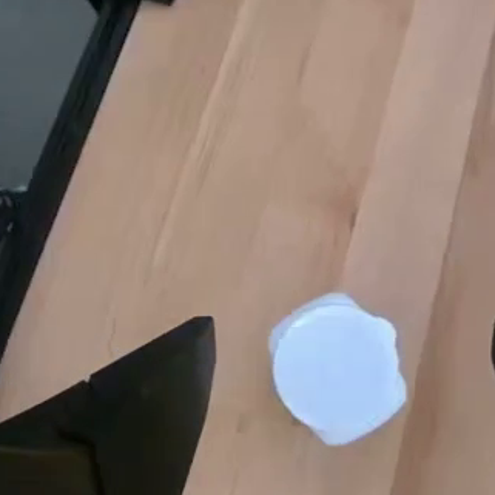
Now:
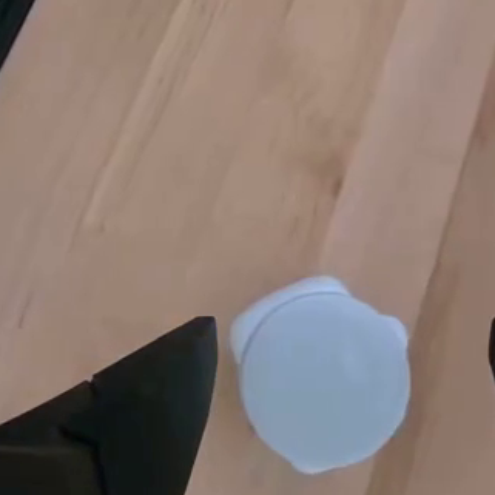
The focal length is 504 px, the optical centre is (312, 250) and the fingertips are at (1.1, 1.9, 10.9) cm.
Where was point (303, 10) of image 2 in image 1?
[314, 75]
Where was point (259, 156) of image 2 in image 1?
[287, 197]
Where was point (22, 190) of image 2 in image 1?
[104, 244]
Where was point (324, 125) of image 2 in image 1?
[340, 166]
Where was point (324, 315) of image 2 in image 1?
[334, 318]
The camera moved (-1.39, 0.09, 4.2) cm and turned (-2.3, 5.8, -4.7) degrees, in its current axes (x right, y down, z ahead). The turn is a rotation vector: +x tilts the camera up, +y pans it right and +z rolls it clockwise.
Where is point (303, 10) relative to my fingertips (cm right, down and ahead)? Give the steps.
In image 1: (314, 75)
Lens distortion: small
Without the rotation = (314, 75) rotated by (2.3, -5.8, 4.7) degrees = (278, 50)
Parallax in y = 50 - 10 = 40 px
Pixels from centre = 50 - 250 = -200 px
Depth = (focal length * move down - pixels from centre * move ahead) / parallax = (504 * 0.09 - (-200) * 4.2) / 40 = (45.36 - (-840)) / 40 = 885.36 / 40 = 22.1 cm
Right of the camera = (x - centre x) * depth / focal length = (303 - 312) * 22.1 / 504 = -0.4 cm
Down from the camera = (y - centre y) * depth / focal length = (10 - 250) * 22.1 / 504 = -10.5 cm
From the fingertips = (right, down, depth) - fingertips = (-0.4, -10.5, 22.1) - (1.1, 1.9, 10.9) = (-1.5, -12.4, 11.2) cm
Between the fingers? no
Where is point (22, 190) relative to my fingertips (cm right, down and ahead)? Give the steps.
In image 1: (104, 244)
Lens distortion: small
Without the rotation = (104, 244) rotated by (2.3, -5.8, 4.7) degrees = (43, 203)
Parallax in x = 43 - 22 = 21 px
Pixels from centre = 43 - 312 = -269 px
Depth = (focal length * move right - pixels from centre * move ahead) / parallax = (504 * (-1.39) - (-269) * 4.2) / 21 = (-700.56 - (-1129.8)) / 21 = 429.24 / 21 = 20.4 cm
Right of the camera ≈ -11.9 cm
Down from the camera ≈ -2.5 cm
From the fingertips = (right, down, depth) - fingertips = (-11.9, -2.5, 20.4) - (1.1, 1.9, 10.9) = (-13.0, -4.4, 9.5) cm
Between the fingers? no
